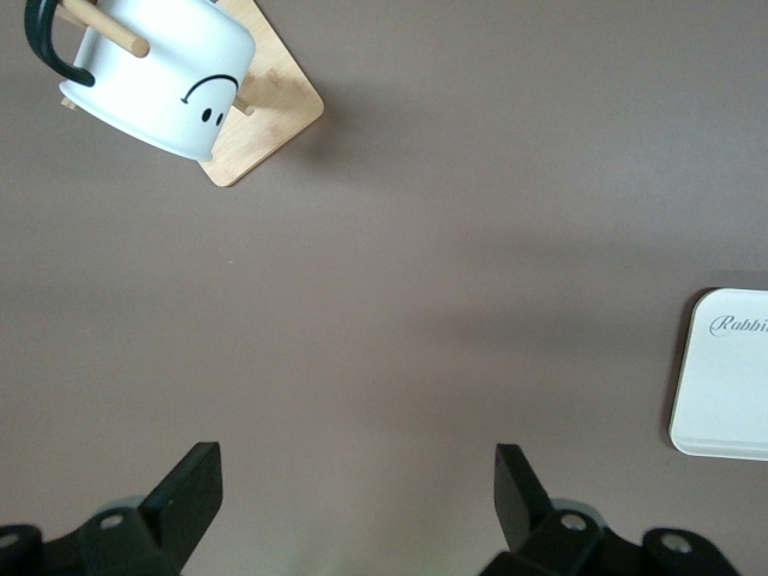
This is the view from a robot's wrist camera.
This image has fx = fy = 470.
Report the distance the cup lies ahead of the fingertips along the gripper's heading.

124 millimeters.

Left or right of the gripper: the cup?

Left.

